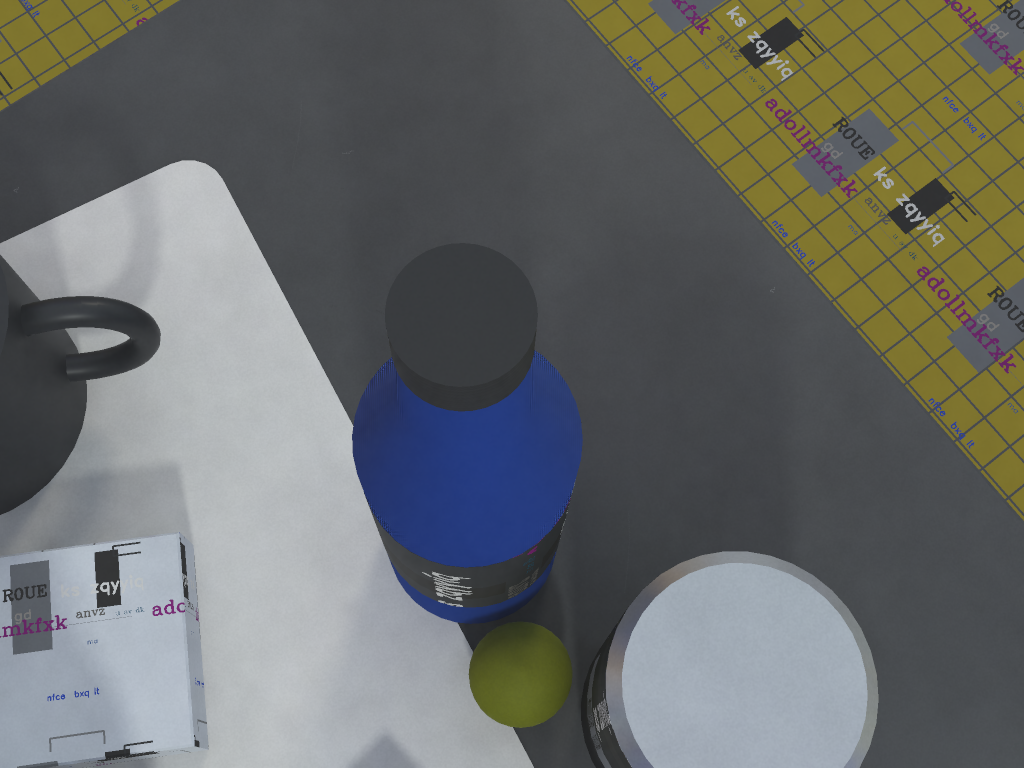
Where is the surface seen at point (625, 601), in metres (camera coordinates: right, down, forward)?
(0.040, 0.077, 0.486)

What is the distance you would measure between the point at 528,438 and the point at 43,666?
0.216 metres

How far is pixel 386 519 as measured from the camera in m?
0.353

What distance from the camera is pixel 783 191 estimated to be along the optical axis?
4.994ft

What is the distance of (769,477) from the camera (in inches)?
19.71

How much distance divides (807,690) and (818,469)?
0.145 meters

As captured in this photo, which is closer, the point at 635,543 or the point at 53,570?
the point at 53,570

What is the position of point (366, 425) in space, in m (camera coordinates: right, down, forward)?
(-0.036, 0.010, 0.346)

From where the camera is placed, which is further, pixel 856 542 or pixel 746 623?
pixel 856 542

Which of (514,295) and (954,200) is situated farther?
(954,200)

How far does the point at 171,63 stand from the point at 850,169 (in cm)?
111.4

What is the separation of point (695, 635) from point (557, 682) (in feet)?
0.285

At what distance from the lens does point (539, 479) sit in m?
0.338

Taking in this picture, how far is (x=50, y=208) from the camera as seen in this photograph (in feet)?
1.729

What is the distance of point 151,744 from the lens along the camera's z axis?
0.444 metres

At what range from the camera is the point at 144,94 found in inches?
21.35

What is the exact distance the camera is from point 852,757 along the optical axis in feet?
1.200
